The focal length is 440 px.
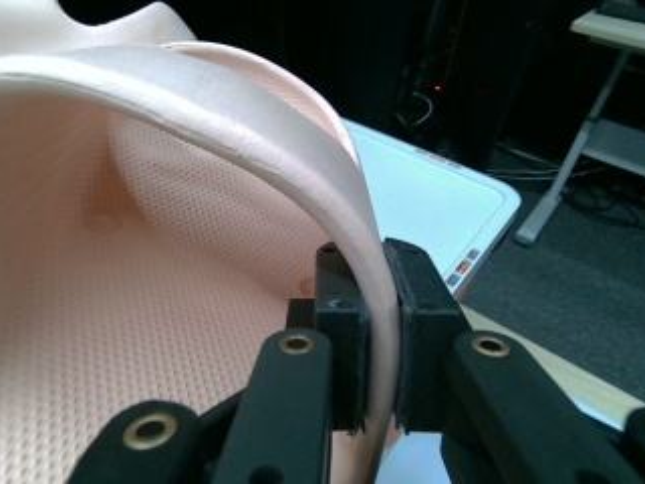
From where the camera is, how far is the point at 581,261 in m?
1.58

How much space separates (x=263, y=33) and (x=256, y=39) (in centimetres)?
2.8

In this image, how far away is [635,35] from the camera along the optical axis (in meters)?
1.21

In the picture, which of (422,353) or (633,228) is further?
(633,228)

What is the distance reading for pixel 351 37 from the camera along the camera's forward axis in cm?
149.4

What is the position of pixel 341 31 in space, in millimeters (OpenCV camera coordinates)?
(66, -721, 1493)

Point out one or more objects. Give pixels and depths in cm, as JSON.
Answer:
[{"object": "strap", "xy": [230, 122], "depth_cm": 7.4}]

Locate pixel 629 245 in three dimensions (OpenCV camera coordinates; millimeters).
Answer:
(1190, 12, 1678)

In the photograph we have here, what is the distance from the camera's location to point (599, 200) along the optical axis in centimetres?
190.2

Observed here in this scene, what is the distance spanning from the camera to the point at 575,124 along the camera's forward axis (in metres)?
1.88

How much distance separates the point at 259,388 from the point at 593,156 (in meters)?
1.97

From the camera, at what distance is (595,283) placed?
1.50 meters

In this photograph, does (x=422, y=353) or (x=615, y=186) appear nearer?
(x=422, y=353)

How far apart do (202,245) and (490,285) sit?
1.42m

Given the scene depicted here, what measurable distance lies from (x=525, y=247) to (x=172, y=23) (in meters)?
1.60

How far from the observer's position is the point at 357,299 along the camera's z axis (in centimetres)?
8.0

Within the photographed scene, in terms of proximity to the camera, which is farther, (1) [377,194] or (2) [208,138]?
(1) [377,194]

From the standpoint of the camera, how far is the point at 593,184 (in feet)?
6.36
